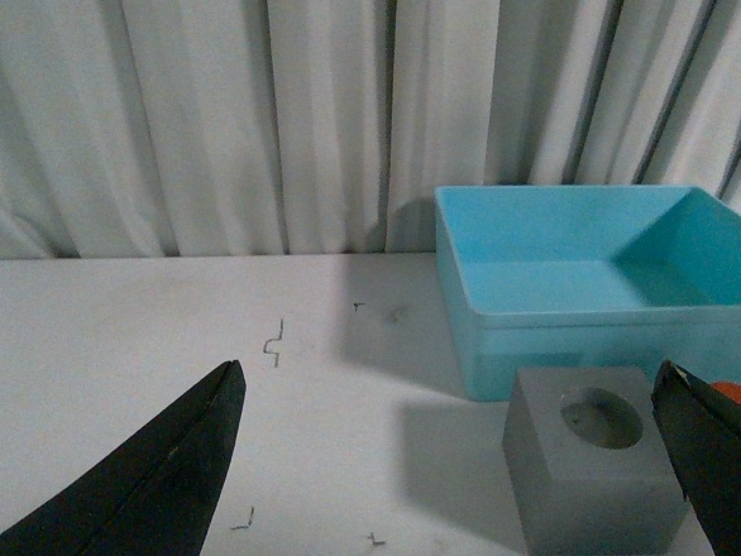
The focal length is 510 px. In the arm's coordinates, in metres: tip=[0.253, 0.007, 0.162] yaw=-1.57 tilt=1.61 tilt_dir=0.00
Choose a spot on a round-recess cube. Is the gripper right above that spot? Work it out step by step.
Round-recess cube: pixel (597, 475)
Spot straight below the gripper: below the picture
Gap right in the picture ≈ 0.110 m
Gap up in the picture ≈ 0.109 m
Picture right, in the arm's axes = (cos(yaw), sin(yaw)) = (cos(-1.57), sin(-1.57)) = (0.001, -1.000)
Picture up, in the arm's axes = (-sin(yaw), cos(yaw)) = (1.000, 0.001)
Move = gap right × picture right + gap up × picture up = 0.110 × (0.001, -1.000) + 0.109 × (1.000, 0.001) = (0.109, -0.110) m
Goal = tip + move = (0.253, 0.007) + (0.109, -0.110) = (0.362, -0.103) m
Distance to move = √(0.109² + (-0.110)²) = 0.155 m
Lined up (within 0.02 m)? 0.155 ≥ 0.02, so no
